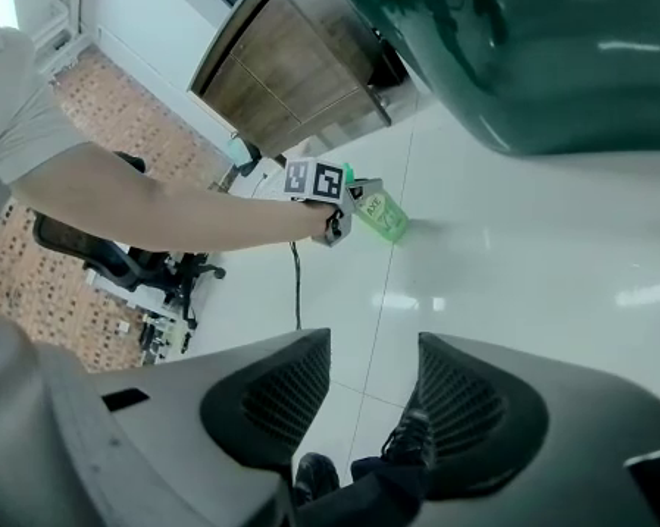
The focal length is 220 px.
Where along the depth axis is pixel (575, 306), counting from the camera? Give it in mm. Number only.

229

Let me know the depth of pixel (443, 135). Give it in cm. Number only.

56.7

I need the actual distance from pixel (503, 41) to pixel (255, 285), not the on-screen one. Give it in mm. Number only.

1081

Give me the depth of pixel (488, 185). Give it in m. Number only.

0.410

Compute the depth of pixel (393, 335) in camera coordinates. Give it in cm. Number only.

46.3

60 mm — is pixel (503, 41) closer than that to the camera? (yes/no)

No

